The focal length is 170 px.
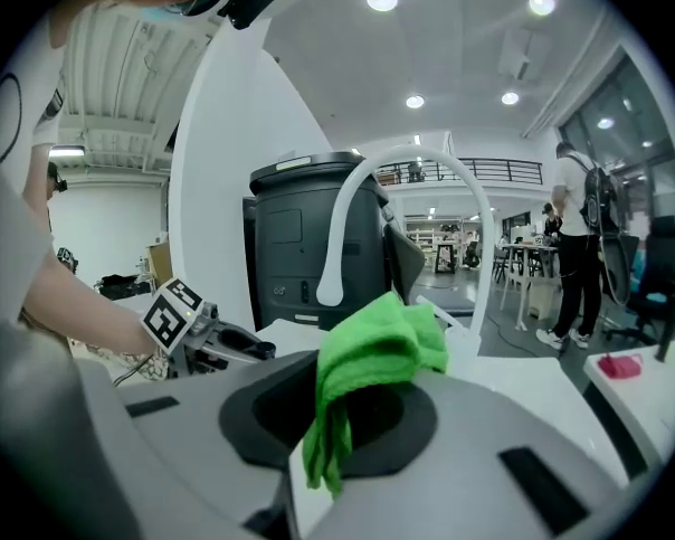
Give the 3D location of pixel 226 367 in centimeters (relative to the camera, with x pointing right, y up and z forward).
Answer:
(-14.5, -12.7, 17.8)

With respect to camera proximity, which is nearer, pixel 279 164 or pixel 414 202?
pixel 279 164

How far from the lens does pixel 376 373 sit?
0.069 meters

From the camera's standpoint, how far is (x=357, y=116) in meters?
3.870

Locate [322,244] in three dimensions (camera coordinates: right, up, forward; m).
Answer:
(-0.052, 0.089, 0.575)

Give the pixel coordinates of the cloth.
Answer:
(372, 354)

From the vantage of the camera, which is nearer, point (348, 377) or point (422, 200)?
point (348, 377)

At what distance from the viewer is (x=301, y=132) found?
6.491 ft

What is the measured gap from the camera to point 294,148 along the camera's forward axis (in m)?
1.887

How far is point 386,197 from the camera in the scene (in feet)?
2.067

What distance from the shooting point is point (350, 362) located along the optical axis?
7.4 centimetres

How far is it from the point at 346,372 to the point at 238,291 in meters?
0.659

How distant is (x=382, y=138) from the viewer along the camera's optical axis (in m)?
4.573

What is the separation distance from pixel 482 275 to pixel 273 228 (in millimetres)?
641

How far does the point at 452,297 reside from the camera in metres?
0.806

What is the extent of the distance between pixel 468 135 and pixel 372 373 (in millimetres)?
6626

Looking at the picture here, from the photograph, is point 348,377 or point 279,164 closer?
point 348,377

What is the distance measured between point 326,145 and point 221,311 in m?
3.184
